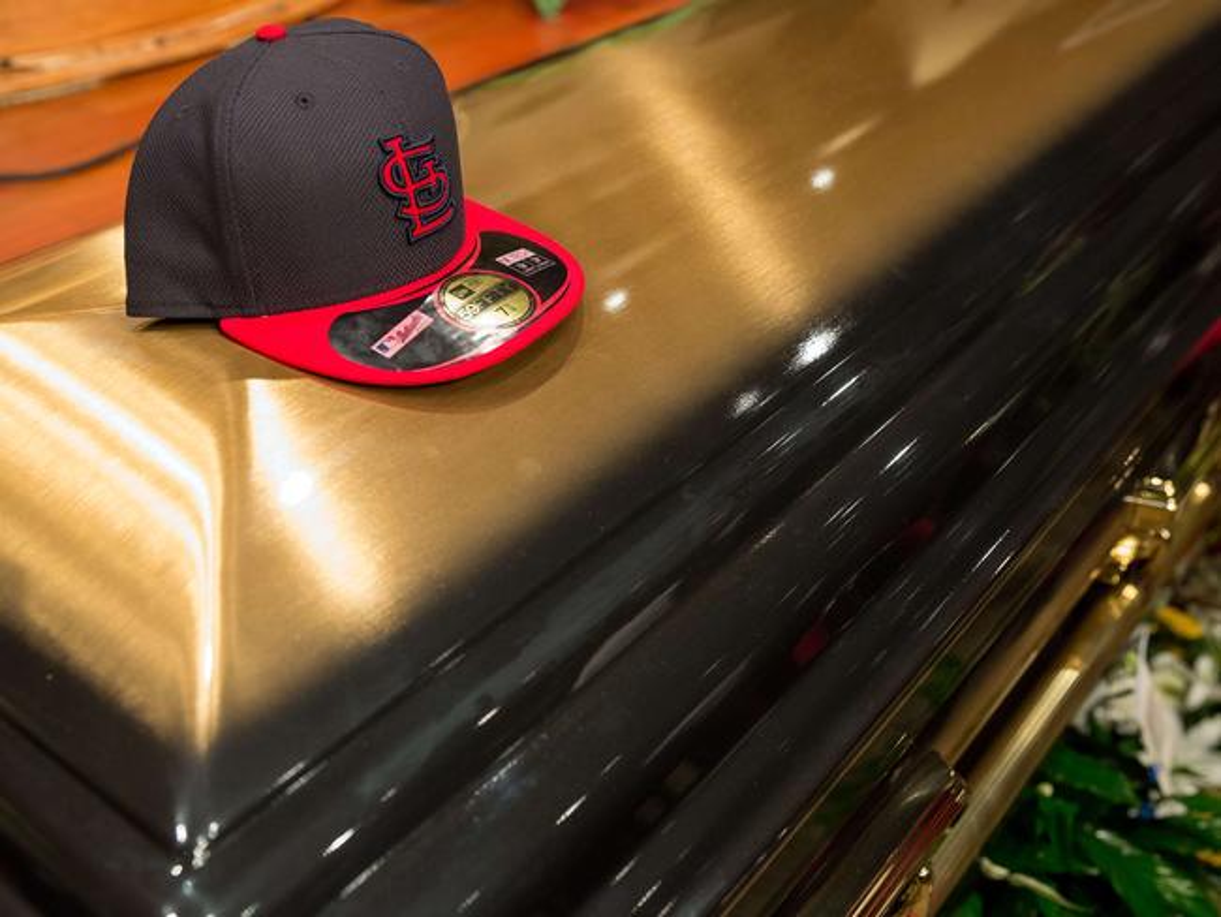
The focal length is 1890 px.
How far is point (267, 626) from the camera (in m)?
0.88
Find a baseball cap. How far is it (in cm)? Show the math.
Location: (335, 215)
Edges: (154, 121), (553, 327)
Apparent span = √((553 − 154)² + (327 − 121)²) = 449 px
Actual span ≈ 23.7 cm
Distance from the camera = focal length × actual span ÷ apparent span = 1890 × 23.7 ÷ 449 = 99.8 cm
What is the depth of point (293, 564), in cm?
89.7
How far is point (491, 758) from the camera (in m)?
0.89
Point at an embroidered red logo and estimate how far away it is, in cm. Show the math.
Location: (417, 185)
Edges: (401, 138), (434, 232)
Apparent span = √((434 − 401)² + (232 − 138)²) = 100 px
Actual span ≈ 5.4 cm
Distance from the camera = focal length × actual span ÷ apparent span = 1890 × 5.4 ÷ 100 = 102.1 cm
